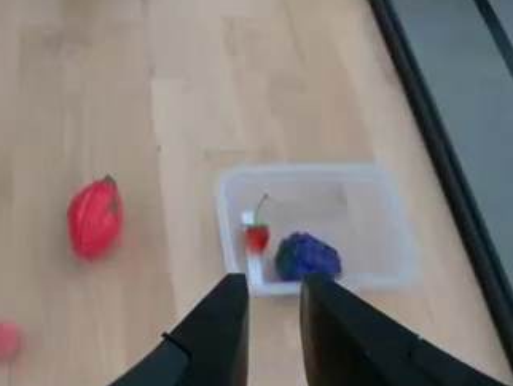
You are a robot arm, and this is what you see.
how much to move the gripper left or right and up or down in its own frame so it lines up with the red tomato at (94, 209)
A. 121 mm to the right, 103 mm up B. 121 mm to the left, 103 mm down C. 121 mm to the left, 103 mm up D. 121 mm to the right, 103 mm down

B. 121 mm to the left, 103 mm down

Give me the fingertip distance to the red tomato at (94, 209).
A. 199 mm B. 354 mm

B. 354 mm

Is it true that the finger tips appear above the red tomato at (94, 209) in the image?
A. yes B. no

B. no

